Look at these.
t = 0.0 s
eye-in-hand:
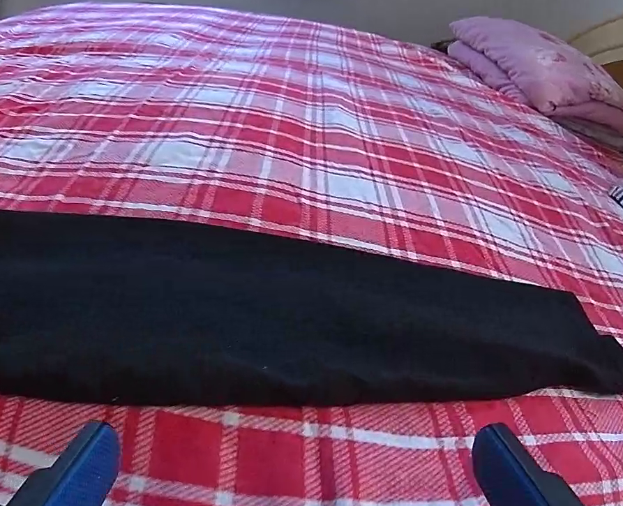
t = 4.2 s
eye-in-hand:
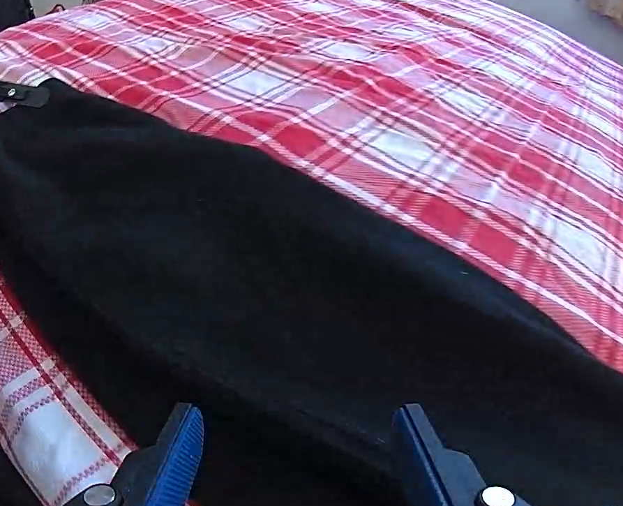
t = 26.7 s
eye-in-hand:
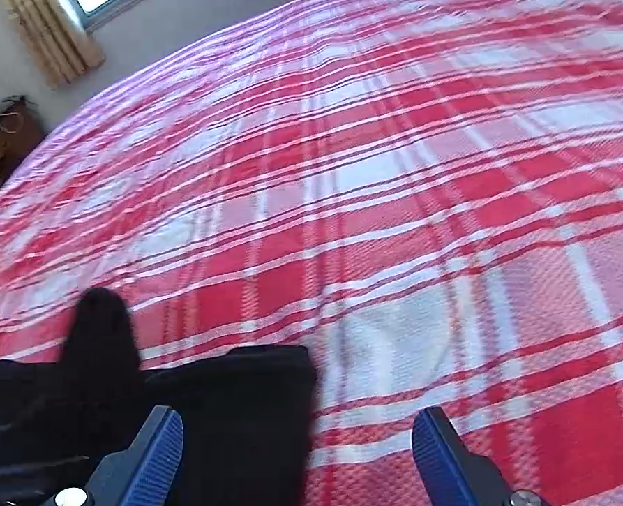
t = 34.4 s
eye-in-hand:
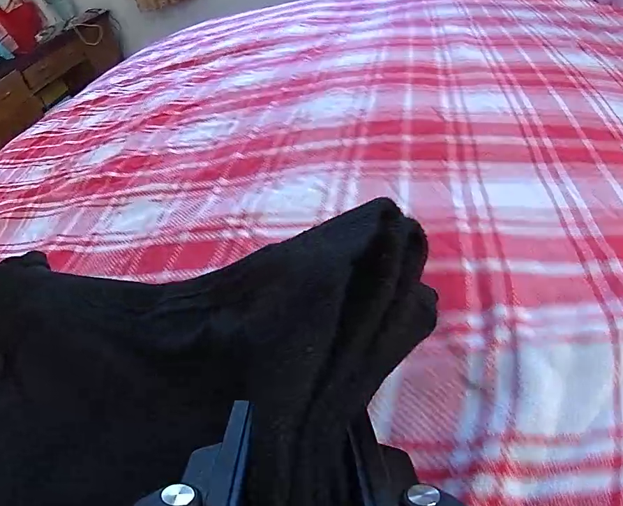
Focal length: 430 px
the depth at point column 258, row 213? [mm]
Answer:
324
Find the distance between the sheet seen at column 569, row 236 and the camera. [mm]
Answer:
228
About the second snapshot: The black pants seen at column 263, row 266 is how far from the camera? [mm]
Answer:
223
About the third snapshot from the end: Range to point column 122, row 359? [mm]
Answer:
188
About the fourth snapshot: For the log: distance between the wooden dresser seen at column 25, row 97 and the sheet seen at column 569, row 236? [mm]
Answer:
2296
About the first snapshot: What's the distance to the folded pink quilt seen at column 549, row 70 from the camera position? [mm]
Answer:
864
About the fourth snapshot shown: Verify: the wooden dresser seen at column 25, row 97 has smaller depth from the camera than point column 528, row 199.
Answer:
No
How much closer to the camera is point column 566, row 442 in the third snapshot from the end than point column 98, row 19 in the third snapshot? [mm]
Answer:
1821
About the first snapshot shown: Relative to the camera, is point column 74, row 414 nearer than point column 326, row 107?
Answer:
Yes
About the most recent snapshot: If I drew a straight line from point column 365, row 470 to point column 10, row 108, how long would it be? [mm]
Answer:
2266
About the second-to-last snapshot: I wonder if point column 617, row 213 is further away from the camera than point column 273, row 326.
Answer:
No
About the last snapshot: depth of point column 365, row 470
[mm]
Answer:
80
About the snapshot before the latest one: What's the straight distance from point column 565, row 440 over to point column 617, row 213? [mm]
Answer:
111
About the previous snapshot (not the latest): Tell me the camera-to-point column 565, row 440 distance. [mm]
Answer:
106
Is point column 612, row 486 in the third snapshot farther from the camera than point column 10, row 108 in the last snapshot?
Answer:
No
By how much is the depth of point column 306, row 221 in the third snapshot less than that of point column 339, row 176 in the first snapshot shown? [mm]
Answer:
133
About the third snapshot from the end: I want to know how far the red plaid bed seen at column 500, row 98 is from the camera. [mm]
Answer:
472
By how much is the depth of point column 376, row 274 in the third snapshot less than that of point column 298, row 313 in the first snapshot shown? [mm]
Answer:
53
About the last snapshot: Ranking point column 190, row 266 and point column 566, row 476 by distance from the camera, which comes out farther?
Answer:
point column 190, row 266
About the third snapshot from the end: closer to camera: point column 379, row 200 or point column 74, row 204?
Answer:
point column 74, row 204
